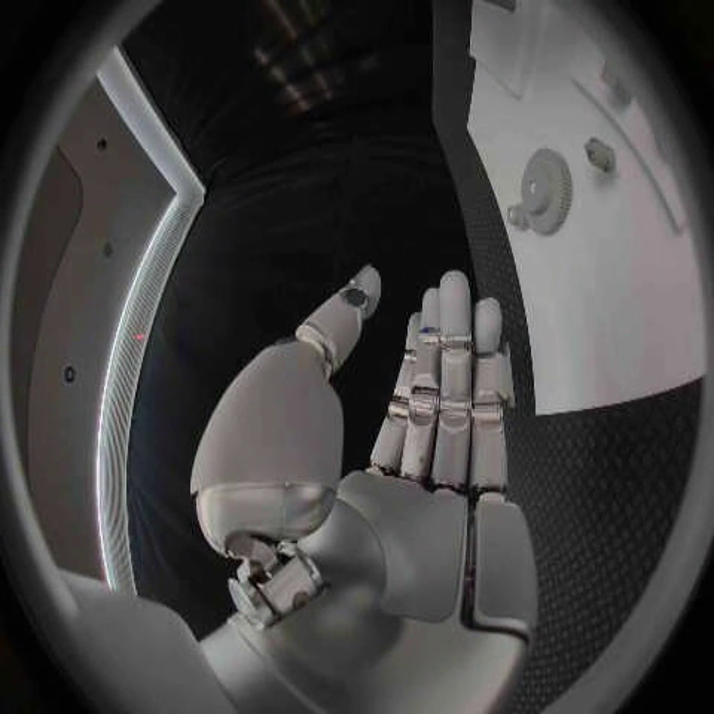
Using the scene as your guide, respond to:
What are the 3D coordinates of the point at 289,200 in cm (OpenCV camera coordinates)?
(-38.3, -68.1, 93.1)

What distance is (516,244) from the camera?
168 millimetres

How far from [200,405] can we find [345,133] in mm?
1453

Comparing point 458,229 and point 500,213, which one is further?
point 458,229

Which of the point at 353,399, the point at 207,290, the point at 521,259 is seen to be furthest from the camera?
the point at 207,290

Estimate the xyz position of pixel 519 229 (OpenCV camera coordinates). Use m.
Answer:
(0.167, -0.107, 0.157)

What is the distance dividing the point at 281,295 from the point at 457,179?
72.2cm

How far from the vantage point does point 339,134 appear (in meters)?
0.956

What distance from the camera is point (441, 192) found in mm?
786

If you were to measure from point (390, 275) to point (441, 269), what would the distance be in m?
0.196

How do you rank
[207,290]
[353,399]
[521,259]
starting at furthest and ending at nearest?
1. [207,290]
2. [353,399]
3. [521,259]

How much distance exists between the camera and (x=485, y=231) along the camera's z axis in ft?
0.795

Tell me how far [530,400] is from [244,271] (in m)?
1.103

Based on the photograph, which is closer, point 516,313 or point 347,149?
point 516,313

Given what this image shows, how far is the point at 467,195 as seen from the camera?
277mm

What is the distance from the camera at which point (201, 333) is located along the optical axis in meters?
0.856

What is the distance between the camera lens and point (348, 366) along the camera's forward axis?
2.276ft

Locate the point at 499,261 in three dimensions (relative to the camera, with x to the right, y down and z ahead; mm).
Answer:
(185, -103, 221)

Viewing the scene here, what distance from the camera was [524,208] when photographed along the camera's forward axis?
0.422 ft

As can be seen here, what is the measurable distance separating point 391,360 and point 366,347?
0.096m

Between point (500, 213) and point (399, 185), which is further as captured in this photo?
point (399, 185)

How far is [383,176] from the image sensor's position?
0.856 m

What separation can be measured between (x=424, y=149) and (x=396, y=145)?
0.528 ft
